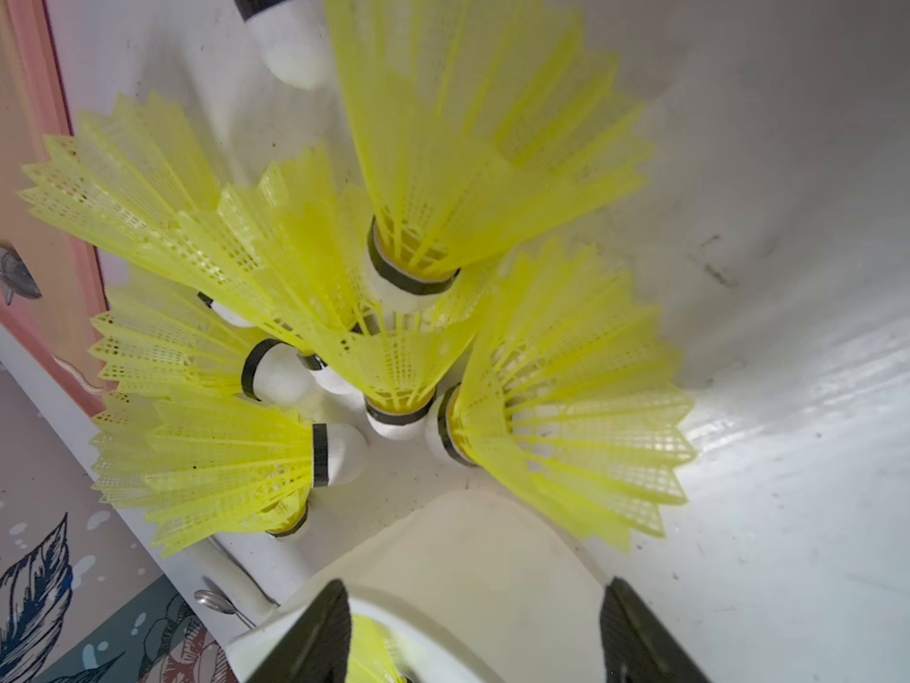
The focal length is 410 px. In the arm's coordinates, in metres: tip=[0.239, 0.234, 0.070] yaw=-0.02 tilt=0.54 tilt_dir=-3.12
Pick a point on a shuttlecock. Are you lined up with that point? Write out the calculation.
Shuttlecock: at (566, 410)
Going straight down, the gripper lands at: (563, 447)
Offset right in the picture ≈ 0.003 m
Offset up in the picture ≈ 0.022 m
Picture right, in the arm's axes = (cos(yaw), sin(yaw)) = (cos(-0.02), sin(-0.02)) = (1.000, -0.020)
Picture up, in the arm's axes = (-sin(yaw), cos(yaw)) = (0.020, 1.000)
Move = offset right · picture right + offset up · picture up = 0.003 · (1.000, -0.020) + 0.022 · (0.020, 1.000) = (0.003, 0.022) m
Target = tip + move = (0.239, 0.234) + (0.003, 0.022) = (0.242, 0.256) m
Distance to move = √(0.003² + 0.022²) = 0.022 m
Lined up (within 0.02 m)? 0.022 ≥ 0.02, so no
